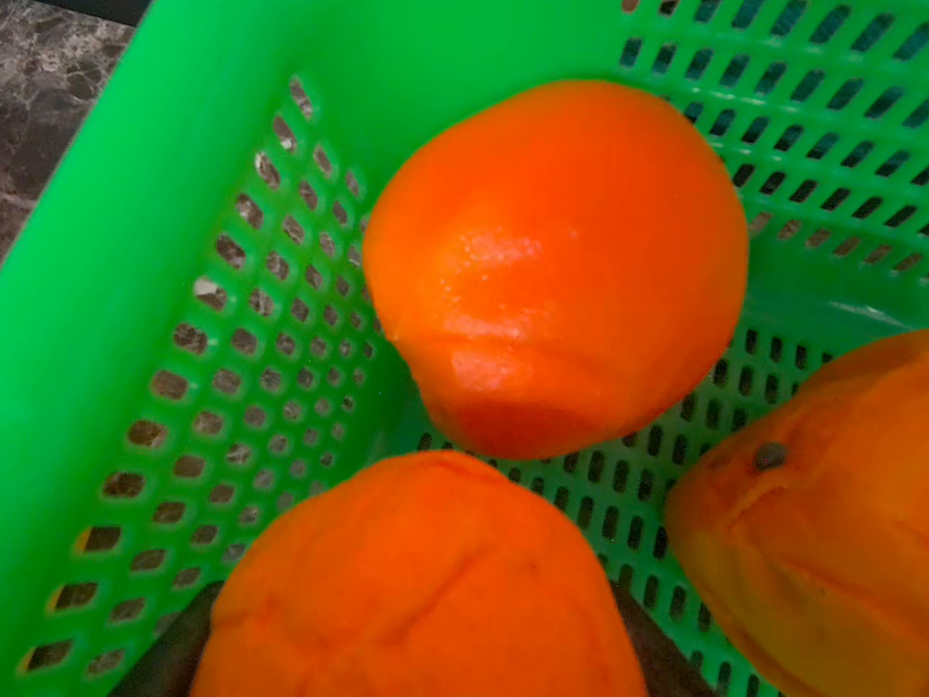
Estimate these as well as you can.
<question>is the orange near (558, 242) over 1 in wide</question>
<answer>yes</answer>
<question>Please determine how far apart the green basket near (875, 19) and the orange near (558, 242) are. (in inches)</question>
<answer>It's about 3.0 in.</answer>
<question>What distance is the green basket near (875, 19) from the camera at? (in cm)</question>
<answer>That's 9.4 cm.</answer>
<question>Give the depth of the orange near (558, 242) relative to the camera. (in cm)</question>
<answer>It's 8.3 cm away.</answer>
